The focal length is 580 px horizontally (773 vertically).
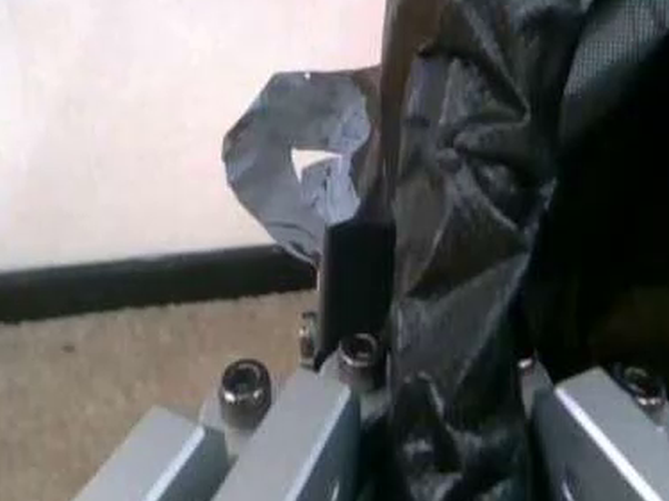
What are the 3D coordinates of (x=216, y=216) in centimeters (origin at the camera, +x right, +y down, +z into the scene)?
(-11.5, -2.5, 57.2)

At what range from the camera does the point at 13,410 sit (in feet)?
1.758

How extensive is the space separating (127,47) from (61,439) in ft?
0.887

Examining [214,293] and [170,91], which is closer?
[170,91]

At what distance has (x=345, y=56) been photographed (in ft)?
1.646

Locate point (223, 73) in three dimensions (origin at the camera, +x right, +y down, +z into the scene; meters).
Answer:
(-0.093, -0.112, 0.486)

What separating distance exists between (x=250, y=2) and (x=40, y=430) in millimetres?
342

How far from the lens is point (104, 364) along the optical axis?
22.57 inches

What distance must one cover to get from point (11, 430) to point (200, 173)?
23.9 cm

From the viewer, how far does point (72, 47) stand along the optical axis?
0.444 meters

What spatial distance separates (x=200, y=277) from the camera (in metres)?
0.608

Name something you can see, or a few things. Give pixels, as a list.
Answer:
- crinkled garbage bag [496, 225]

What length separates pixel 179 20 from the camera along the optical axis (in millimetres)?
452

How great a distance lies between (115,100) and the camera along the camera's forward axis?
1.568 feet

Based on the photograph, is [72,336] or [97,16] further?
[72,336]

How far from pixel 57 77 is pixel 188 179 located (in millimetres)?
130

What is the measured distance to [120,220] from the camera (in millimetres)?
548
